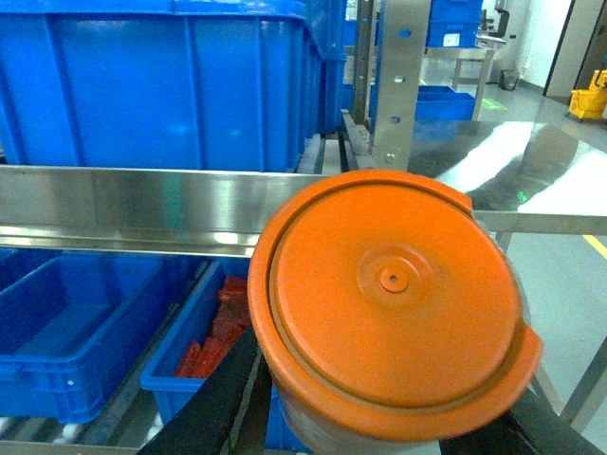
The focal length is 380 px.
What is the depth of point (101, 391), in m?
0.770
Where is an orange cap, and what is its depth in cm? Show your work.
Location: (389, 303)
Edge pixels: (263, 352), (508, 266)
Size in pixels = √((508 − 263)² + (352 − 266)²) = 260 px
True size ≈ 4.3 cm
Distance = focal length × true size / size in pixels = 380 × 4.3 / 260 = 6.3 cm
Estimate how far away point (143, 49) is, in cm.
35.2
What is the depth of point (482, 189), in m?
0.712
